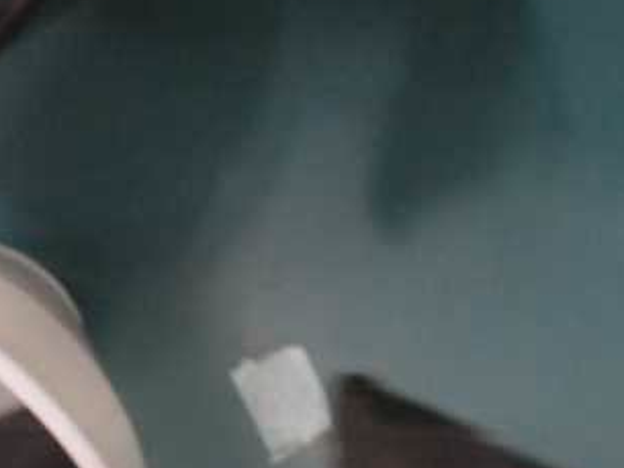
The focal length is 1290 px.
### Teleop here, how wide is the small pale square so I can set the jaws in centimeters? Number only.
1.3

